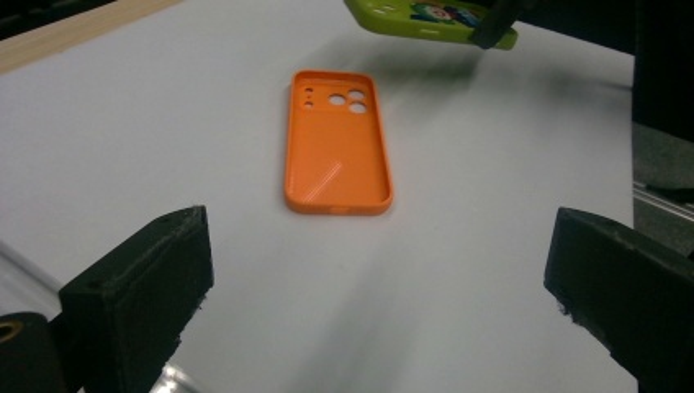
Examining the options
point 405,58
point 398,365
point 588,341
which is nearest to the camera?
point 398,365

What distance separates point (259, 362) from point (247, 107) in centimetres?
20.7

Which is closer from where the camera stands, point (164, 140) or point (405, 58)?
point (164, 140)

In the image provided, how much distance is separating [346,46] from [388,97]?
3.72 inches

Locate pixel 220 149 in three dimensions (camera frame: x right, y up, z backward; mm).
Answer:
(-96, 35, -267)

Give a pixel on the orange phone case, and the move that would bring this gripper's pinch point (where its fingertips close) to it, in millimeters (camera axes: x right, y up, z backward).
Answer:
(337, 154), offset (-17, 40, -162)

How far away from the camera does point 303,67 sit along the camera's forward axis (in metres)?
0.35

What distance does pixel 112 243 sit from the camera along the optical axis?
20.8 centimetres

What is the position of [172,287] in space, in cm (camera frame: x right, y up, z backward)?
(-3.5, -1.8, -7.1)

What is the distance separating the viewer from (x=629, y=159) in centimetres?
32.3

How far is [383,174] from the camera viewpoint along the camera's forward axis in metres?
0.27

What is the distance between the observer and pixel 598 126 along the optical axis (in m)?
0.35

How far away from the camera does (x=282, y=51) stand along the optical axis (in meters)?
0.36

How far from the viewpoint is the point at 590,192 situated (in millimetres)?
288

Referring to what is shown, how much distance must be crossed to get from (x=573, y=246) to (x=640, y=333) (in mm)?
20

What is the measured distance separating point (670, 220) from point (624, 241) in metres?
1.35

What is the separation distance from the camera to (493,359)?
19.3cm

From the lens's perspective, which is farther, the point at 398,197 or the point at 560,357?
the point at 398,197
